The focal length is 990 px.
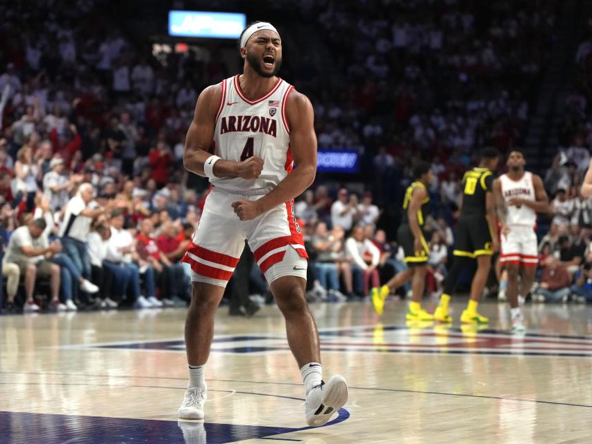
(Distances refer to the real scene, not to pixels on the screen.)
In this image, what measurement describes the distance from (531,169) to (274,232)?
72.2 feet

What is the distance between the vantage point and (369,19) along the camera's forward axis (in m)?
29.3

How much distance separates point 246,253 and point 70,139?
7.14 meters

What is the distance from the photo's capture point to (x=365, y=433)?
4.58 metres

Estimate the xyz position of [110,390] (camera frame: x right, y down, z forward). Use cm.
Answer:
(-112, 101, 594)

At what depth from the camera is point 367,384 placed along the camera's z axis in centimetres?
628

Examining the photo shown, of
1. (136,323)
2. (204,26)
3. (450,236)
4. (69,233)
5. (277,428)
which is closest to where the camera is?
(277,428)

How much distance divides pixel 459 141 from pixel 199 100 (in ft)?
68.7

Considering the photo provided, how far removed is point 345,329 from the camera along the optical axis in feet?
36.1

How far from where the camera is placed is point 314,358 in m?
4.84

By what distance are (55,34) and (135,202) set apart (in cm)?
764

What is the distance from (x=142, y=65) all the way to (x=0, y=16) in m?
3.38

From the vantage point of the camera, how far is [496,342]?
31.1 ft

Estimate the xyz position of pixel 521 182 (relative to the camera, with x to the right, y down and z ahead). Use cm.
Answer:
(257, -45, 1135)

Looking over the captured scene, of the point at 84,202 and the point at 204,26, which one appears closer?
the point at 84,202

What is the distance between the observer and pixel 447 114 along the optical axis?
2681 centimetres

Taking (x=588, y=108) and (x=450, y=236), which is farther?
(x=588, y=108)

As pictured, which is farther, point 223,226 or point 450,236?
point 450,236

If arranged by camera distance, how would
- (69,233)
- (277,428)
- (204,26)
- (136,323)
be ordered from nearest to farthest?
(277,428)
(136,323)
(69,233)
(204,26)

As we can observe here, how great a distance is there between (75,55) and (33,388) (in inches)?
702

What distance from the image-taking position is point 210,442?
169 inches

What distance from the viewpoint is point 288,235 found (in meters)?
5.07

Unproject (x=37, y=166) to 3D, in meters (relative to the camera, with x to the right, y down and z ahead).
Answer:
(-4.13, -0.89, 15.80)
